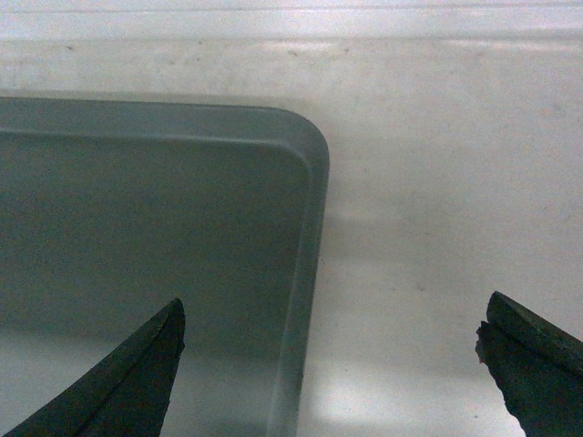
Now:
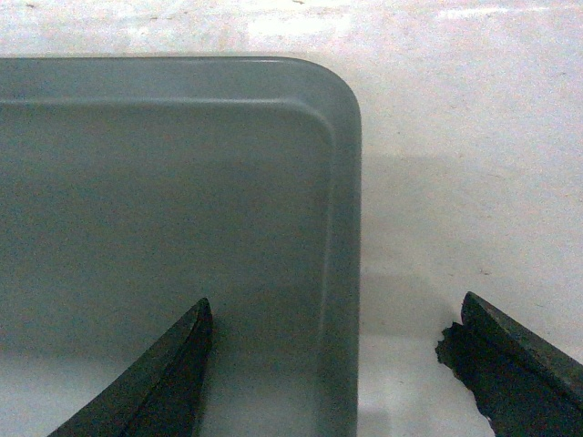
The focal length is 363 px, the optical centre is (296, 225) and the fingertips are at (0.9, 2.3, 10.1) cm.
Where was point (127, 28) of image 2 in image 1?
[149, 70]
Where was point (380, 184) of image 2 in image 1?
[345, 213]
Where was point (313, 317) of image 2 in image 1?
[280, 322]
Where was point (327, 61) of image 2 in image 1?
[311, 108]
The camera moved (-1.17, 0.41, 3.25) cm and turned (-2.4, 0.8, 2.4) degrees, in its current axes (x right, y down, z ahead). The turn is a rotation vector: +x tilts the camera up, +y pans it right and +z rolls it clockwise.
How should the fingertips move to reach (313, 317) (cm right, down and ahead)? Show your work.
Same point in image 1: (280, 322)
Lens distortion: small
With the camera's turn undone = (280, 322) rotated by (2.4, -0.8, -2.4) degrees = (279, 307)
Shift in x = 279 - 313 = -34 px
Pixels from centre = 279 - 296 = -17 px
Depth = (focal length * move right - pixels from centre * move ahead) / shift = (363 * (-1.17) - (-17) * 3.25) / (-34) = (-424.71 - (-55.25)) / (-34) = -369.46 / (-34) = 10.9 cm
Right of the camera = (x - centre x) * depth / focal length = (313 - 296) * 10.9 / 363 = 0.5 cm
Down from the camera = (y - centre y) * depth / focal length = (317 - 225) * 10.9 / 363 = 2.8 cm
Offset = (right, down, depth) - fingertips = (0.5, 2.8, 10.9) - (0.9, 2.3, 10.1) = (-0.4, 0.5, 0.8) cm
If I closed now, would that point be between the fingertips? yes
